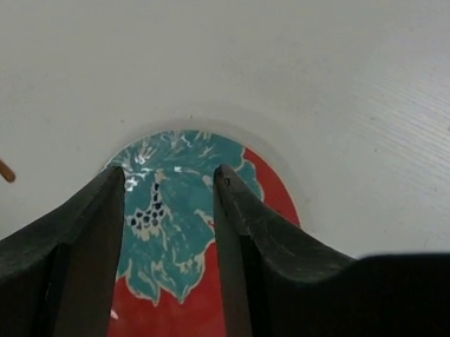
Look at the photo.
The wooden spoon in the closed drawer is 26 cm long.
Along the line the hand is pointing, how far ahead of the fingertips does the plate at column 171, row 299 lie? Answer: Roughly 57 millimeters ahead of the tips.
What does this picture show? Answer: It shows a dark gripper over a red and teal floral disc on a light-coloured surface.
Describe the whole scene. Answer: A round, flat item with a teal flower pattern and a red area lies on a pale surface. Two dark gripper fingers reach in from the bottom of the view, partly covering it. A small brown object sits near the left edge.
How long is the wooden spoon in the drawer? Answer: The wooden spoon is 26 cm long.
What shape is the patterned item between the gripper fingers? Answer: It is round.
